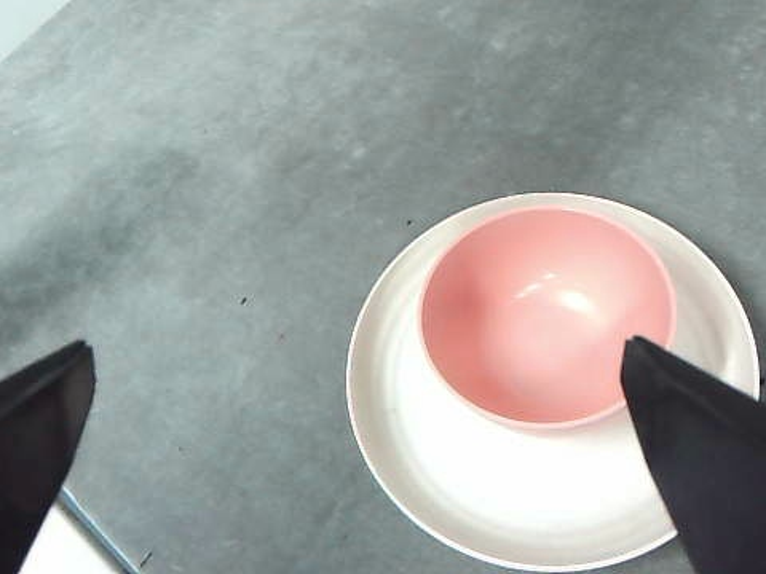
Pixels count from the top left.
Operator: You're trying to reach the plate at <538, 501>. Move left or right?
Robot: right
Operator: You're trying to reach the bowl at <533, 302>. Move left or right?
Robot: right
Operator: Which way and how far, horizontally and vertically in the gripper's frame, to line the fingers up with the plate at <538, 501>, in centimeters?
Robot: Shift 8.5 centimeters right and 19.0 centimeters down.
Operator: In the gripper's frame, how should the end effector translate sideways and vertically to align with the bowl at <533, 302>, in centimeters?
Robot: Go 9.9 centimeters right and 13.5 centimeters down.
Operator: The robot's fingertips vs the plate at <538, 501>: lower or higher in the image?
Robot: In the image, the robot's fingertips appear higher than the plate at <538, 501>.
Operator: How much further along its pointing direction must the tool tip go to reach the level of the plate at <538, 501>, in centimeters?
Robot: Estimated 16.1 centimeters.
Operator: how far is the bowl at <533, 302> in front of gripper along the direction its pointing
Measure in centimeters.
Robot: Close to 25.2 centimeters.
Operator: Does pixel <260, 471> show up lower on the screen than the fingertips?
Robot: Yes.
